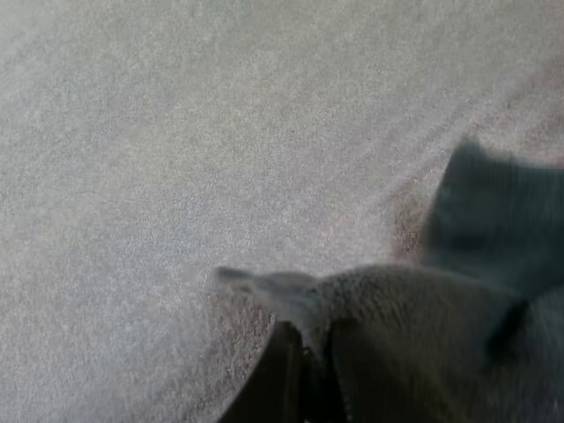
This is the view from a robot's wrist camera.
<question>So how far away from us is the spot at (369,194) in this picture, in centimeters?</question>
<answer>45.1</answer>
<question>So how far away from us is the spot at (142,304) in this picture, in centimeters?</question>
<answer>43.6</answer>
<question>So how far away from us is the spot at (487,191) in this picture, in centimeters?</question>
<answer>41.5</answer>
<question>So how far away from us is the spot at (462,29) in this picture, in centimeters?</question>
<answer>49.1</answer>
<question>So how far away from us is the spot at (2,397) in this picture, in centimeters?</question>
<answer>42.1</answer>
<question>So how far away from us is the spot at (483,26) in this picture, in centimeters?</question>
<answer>49.0</answer>
